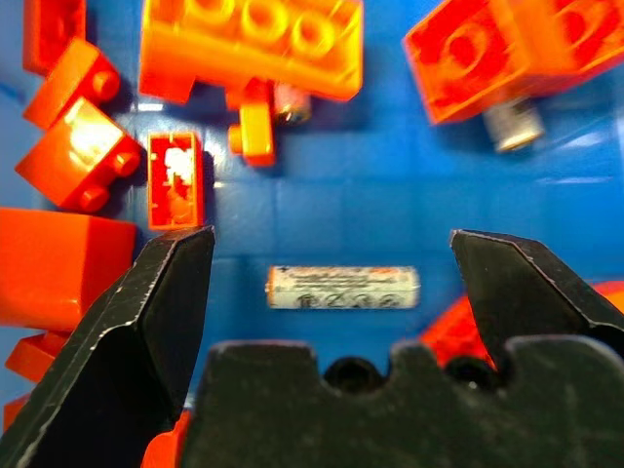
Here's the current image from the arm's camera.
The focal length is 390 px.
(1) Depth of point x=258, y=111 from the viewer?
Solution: 12 cm.
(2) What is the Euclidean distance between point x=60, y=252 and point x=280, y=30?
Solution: 8 cm.
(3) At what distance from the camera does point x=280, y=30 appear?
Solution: 11 cm.
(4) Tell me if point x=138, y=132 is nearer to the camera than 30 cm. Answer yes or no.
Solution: Yes.
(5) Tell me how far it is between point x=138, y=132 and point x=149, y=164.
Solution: 2 cm.
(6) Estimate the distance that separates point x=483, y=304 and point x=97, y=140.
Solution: 11 cm.
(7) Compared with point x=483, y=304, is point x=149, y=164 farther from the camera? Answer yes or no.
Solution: Yes.
